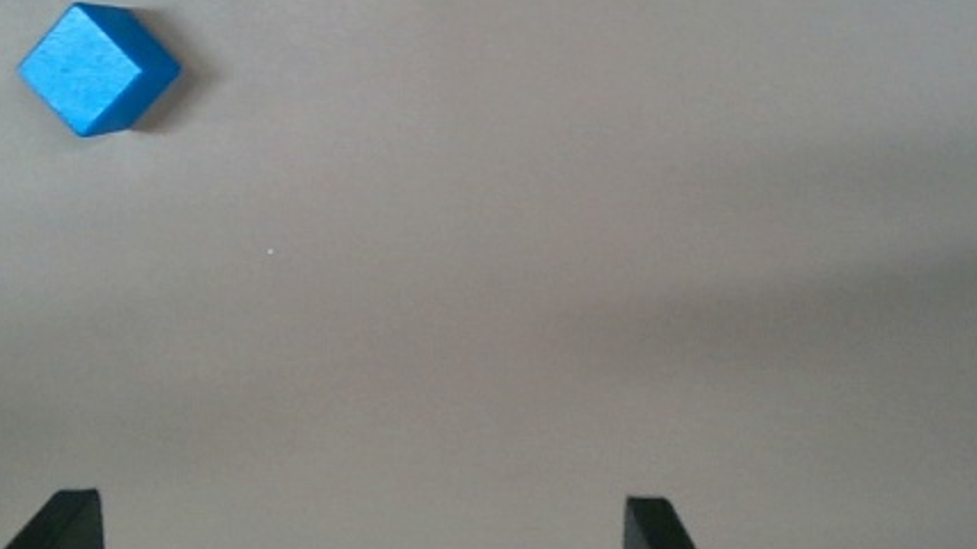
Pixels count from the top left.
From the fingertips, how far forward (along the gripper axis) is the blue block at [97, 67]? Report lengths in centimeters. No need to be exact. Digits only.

28

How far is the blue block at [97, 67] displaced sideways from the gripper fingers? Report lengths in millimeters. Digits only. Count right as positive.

-150

